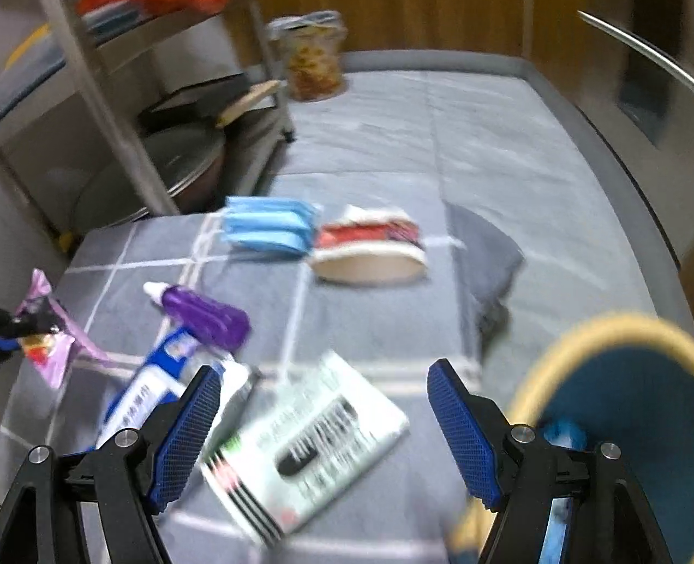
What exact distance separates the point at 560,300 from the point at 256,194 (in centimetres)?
68.3

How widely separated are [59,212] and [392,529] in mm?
793

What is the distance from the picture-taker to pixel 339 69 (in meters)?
1.010

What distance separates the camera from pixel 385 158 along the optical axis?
0.783 m

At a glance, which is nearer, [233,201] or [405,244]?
[405,244]

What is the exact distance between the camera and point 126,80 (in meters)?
0.637

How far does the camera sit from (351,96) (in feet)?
3.389

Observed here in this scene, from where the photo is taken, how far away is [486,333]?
0.483 meters

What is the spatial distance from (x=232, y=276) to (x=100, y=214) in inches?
13.00

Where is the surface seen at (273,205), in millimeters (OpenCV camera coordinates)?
(-67, -70, 296)

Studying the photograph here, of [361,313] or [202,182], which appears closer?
[361,313]

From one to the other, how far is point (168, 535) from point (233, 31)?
157.6 centimetres

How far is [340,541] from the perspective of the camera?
0.164 meters

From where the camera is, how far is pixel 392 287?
0.898ft

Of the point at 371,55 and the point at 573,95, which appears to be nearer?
the point at 573,95

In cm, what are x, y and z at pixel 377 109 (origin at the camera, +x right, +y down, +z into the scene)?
(10.1, -53.9, 95.3)

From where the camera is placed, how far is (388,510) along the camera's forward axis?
0.569 feet

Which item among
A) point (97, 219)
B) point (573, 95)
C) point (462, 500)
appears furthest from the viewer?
point (573, 95)

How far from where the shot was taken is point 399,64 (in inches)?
44.78

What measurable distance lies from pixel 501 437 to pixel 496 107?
1.130 metres

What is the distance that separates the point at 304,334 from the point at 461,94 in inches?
42.74

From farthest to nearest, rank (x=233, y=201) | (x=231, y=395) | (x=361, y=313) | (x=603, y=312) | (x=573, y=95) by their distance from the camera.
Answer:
(x=573, y=95) → (x=603, y=312) → (x=233, y=201) → (x=361, y=313) → (x=231, y=395)

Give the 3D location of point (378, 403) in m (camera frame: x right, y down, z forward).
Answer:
(0.020, 0.076, 0.202)
